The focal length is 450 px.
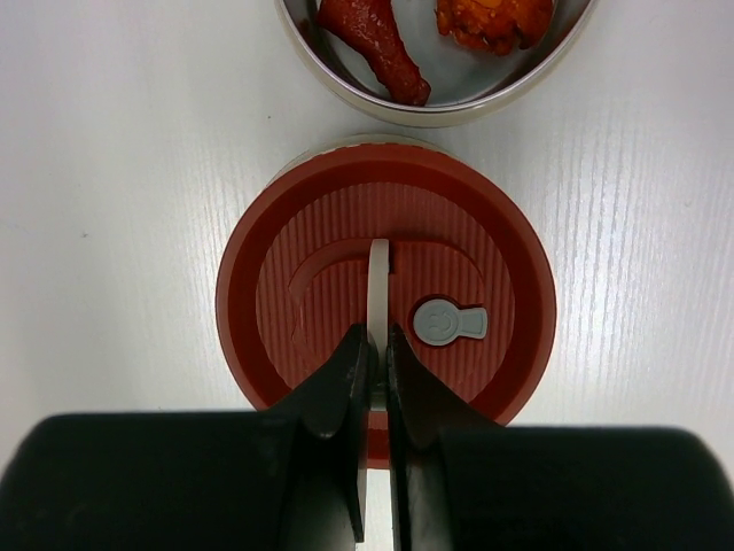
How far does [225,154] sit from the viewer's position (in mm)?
216

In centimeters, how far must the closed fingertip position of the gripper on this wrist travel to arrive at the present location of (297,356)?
2.9

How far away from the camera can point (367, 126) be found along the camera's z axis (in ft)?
0.676

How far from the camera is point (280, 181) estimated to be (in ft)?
0.459

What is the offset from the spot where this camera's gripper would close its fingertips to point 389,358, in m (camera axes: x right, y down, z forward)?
(0.003, 0.001, -0.039)

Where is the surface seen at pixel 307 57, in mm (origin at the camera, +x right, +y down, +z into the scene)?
(-22, -74, 152)

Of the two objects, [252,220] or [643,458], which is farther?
[252,220]

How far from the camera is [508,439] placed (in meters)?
0.033

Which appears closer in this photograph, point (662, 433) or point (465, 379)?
point (662, 433)

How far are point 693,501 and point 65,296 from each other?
0.292m

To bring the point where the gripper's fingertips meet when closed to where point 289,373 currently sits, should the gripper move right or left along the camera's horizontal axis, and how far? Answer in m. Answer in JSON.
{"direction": "left", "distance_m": 0.030}

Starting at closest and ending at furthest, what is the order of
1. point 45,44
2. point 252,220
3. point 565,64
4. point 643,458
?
point 643,458
point 252,220
point 565,64
point 45,44

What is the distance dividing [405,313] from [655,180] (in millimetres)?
138

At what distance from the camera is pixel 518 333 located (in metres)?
0.149

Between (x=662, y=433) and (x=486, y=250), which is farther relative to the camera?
(x=486, y=250)

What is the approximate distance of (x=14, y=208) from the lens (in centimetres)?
23.6

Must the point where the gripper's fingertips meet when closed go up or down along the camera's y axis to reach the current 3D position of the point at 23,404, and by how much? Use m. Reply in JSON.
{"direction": "down", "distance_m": 0.060}

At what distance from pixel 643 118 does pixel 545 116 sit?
1.64 inches

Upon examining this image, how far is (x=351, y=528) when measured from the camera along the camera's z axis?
0.245 ft

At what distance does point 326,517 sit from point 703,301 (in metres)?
0.228

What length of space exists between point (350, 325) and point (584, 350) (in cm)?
13.7

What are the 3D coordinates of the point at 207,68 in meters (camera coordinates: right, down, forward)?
(-0.077, -0.096, 0.206)

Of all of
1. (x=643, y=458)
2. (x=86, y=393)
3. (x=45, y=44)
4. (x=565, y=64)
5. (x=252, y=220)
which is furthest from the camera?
(x=86, y=393)

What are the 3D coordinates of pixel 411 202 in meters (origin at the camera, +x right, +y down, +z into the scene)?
(0.012, -0.024, 0.144)

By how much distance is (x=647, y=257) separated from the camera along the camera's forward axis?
0.682 feet

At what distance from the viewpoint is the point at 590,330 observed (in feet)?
0.724

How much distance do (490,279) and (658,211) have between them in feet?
0.365
